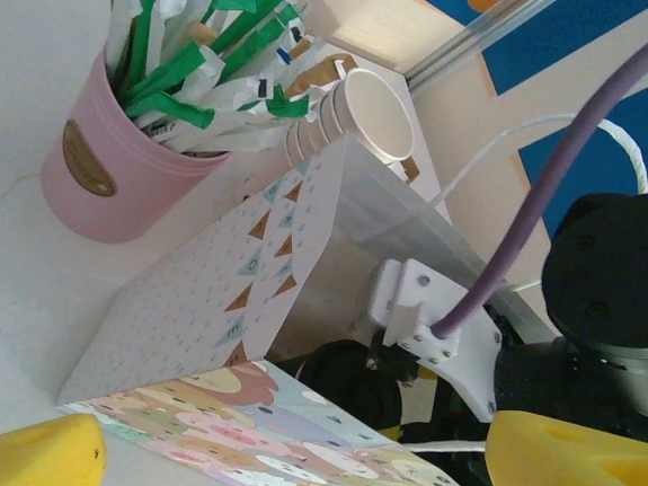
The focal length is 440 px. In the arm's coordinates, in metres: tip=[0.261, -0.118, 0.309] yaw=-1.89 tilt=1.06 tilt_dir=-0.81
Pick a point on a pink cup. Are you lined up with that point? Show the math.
Pink cup: pixel (111, 180)
Where the gripper would land, going straight down: (22, 463)
Offset right in the picture ~ 0.000 m
Offset up in the picture ~ 0.177 m
Picture right, in the arm's axes = (cos(yaw), sin(yaw)) = (cos(-1.89), sin(-1.89)) = (-0.314, -0.949)
Picture up, in the arm's axes = (-sin(yaw), cos(yaw)) = (0.949, -0.314)
Move = offset right * picture right + offset up * picture up = 0.000 * (-0.314, -0.949) + 0.177 * (0.949, -0.314) = (0.168, -0.056) m
Goal = tip + move = (0.261, -0.118) + (0.168, -0.056) = (0.429, -0.174) m
Length of the move = sqrt(0.168**2 + (-0.056)**2) = 0.177 m
Lined up (within 0.02 m)? 0.177 >= 0.02, so no
